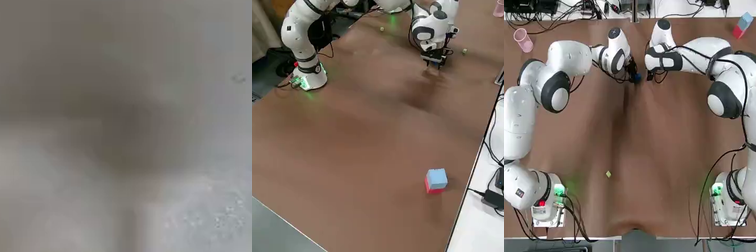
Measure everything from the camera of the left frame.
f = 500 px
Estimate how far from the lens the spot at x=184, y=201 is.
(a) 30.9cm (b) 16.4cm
(b)
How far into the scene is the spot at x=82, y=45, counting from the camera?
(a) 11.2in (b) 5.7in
(b)
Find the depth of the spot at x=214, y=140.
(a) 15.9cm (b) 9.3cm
(a)
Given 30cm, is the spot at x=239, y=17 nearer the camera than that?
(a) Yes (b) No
(a)
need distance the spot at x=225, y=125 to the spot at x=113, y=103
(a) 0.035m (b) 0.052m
(a)
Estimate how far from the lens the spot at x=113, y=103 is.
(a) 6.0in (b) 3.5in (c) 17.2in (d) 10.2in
(a)
